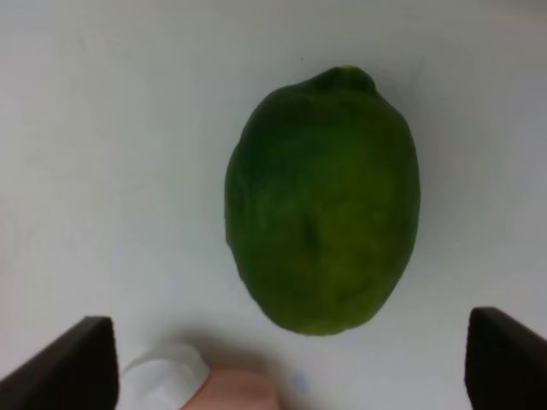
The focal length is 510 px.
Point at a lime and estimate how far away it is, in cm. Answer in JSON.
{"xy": [325, 200], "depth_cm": 16.0}
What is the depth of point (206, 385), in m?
0.209
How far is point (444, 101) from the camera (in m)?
0.213
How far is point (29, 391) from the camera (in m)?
0.082
